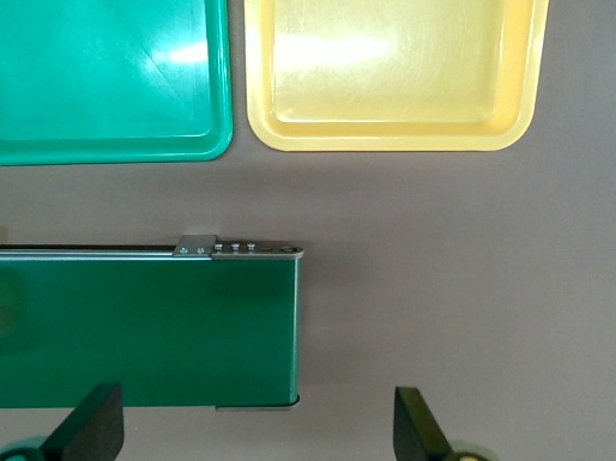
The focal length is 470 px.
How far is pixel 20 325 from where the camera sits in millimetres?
406

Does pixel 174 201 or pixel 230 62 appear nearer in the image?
pixel 230 62

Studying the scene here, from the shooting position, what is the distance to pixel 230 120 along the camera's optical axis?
1.401 feet

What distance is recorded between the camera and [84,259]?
39.7 centimetres

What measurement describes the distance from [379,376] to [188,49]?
0.397 metres

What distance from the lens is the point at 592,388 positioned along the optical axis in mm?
552

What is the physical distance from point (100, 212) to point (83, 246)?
0.041 metres

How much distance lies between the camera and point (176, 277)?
0.408 m

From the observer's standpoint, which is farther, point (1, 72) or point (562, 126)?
point (562, 126)

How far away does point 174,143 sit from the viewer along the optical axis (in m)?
0.435

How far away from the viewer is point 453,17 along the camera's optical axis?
1.422ft

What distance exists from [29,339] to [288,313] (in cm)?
23.6

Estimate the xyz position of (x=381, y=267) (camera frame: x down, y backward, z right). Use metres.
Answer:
(0.039, -0.492, 0.077)

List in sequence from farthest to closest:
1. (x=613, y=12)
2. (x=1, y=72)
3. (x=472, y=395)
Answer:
1. (x=472, y=395)
2. (x=613, y=12)
3. (x=1, y=72)

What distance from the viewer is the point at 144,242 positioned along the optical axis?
1.530ft

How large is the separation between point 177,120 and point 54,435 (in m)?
0.363

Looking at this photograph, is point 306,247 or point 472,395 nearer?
point 306,247

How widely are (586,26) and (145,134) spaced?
17.01 inches

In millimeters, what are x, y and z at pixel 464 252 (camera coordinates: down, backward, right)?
(23, -495, 165)

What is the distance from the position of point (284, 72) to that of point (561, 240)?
1.112 feet

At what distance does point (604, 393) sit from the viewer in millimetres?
556

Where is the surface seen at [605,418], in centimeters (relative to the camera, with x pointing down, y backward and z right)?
(22.7, -56.5, 35.8)

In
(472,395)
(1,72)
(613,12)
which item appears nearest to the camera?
(1,72)
